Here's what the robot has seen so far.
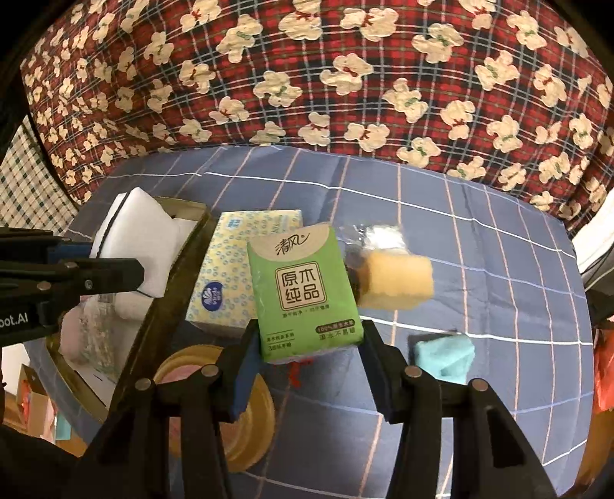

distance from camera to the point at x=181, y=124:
0.363m
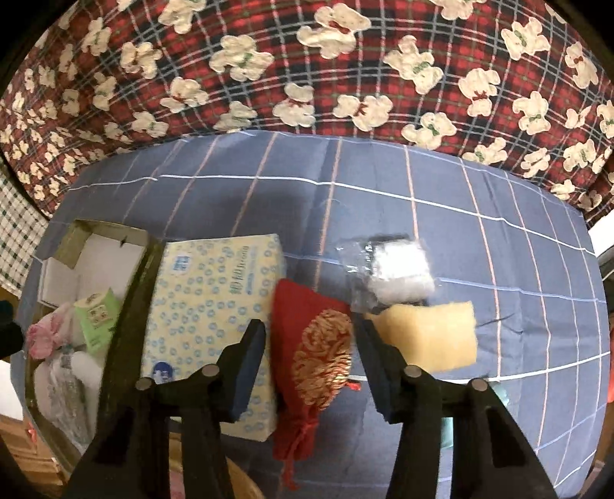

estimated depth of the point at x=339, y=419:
0.145m
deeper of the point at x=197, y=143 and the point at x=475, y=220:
The point at x=197, y=143
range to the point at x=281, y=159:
0.267m
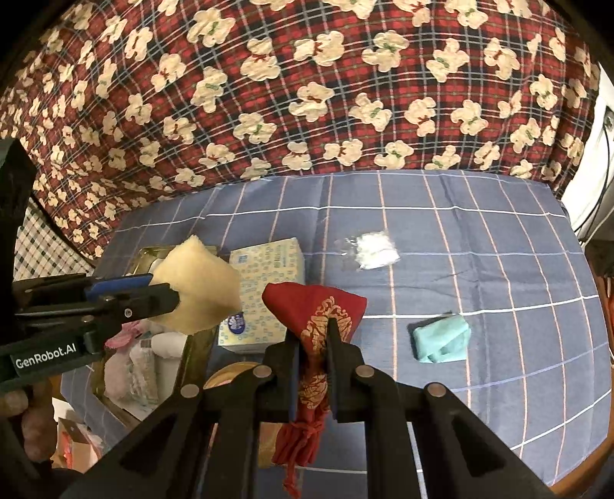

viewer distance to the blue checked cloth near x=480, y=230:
0.301m
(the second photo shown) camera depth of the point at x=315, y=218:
0.225m
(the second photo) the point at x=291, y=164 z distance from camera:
0.263m
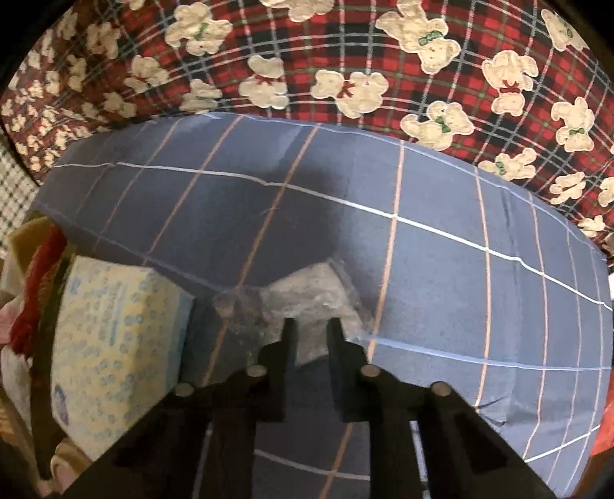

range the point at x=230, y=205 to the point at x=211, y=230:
0.025m
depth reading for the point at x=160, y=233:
0.168m
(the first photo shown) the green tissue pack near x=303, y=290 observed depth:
0.112m
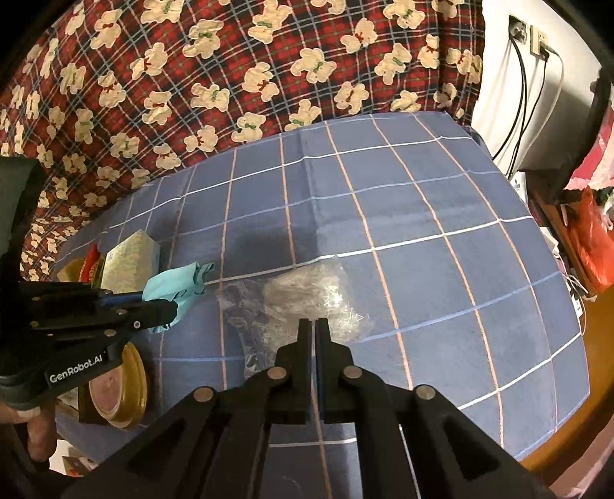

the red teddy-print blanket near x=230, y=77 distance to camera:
0.287m
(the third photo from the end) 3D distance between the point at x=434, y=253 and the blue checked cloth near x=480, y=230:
0.103m
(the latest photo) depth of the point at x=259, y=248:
0.278m
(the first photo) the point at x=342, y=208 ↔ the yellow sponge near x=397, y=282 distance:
0.155m
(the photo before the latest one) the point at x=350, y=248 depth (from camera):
0.160m
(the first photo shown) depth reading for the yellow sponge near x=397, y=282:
0.191m
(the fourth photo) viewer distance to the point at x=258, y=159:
0.197m
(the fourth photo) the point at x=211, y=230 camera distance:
0.167m
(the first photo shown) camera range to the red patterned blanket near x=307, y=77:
0.269m
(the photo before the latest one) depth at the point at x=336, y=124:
0.227m
